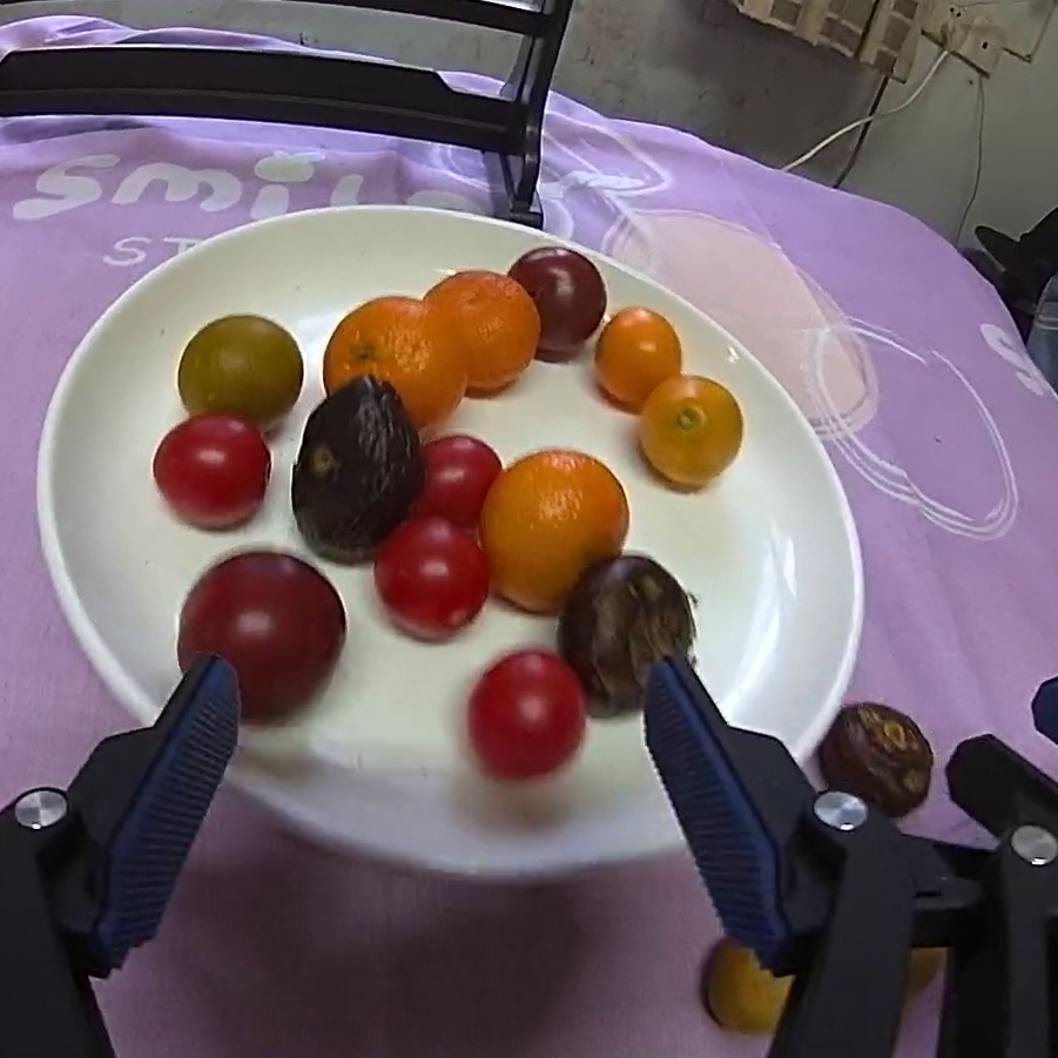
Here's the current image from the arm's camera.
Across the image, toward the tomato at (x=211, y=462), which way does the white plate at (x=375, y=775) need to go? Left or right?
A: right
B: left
B
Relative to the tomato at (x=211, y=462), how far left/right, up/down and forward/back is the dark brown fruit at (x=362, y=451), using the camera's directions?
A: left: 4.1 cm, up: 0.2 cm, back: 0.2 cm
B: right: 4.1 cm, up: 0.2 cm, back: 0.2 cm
B
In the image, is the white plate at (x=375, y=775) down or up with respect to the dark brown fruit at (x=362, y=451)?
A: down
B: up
A
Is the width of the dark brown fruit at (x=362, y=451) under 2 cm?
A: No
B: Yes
A
